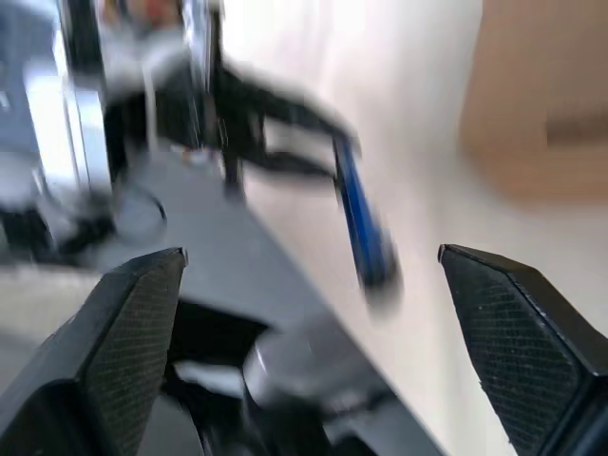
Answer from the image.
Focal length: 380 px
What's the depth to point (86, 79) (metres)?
0.124
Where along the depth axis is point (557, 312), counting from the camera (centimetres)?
6.3
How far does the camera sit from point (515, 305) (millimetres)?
69
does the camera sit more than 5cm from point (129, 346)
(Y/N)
Y.
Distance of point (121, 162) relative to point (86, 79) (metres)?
0.034
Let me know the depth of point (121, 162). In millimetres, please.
148
